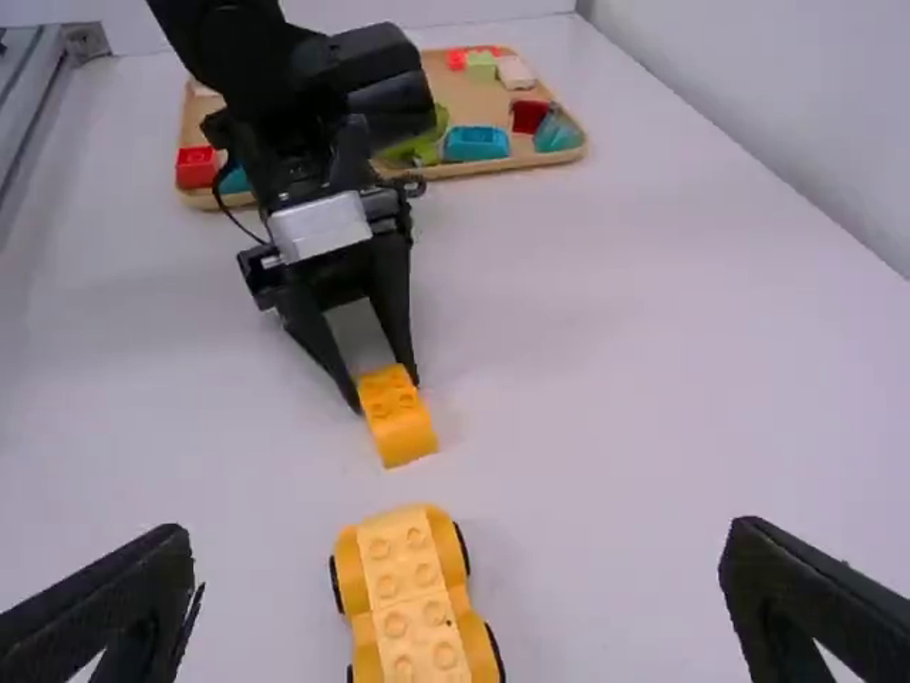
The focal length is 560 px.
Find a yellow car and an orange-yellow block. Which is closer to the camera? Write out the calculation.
Yellow car: pixel (400, 568), depth ≈ 23.3 cm
Orange-yellow block: pixel (395, 413), depth ≈ 30.7 cm
Compare the depths: 23.3 < 30.7
Answer: yellow car
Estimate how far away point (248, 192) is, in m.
0.461
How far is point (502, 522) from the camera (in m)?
0.288
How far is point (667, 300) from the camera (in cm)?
40.1
